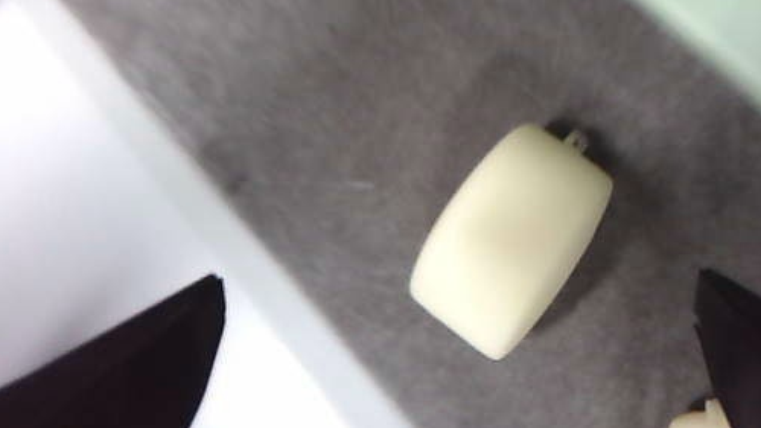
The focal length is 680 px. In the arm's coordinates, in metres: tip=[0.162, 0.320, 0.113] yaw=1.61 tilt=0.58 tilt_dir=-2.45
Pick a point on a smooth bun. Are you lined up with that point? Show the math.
Smooth bun: at (513, 241)
Where the gripper would land: (539, 264)
Offset right in the image ~ -0.007 m
Offset up in the image ~ 0.005 m
Image right, in the arm's axes = (cos(yaw), sin(yaw)) = (cos(1.61), sin(1.61)) = (-0.039, 0.999)
Image up, in the arm's axes = (-sin(yaw), cos(yaw)) = (-0.999, -0.039)
Move = offset right * image right + offset up * image up = -0.007 * (-0.039, 0.999) + 0.005 * (-0.999, -0.039) = (-0.005, -0.007) m
Target = tip + move = (0.162, 0.320) + (-0.005, -0.007) = (0.157, 0.313) m
Length of the move = sqrt((-0.005)**2 + (-0.007)**2) = 0.009 m
Lined up (within 0.02 m)? 0.009 < 0.02, so yes
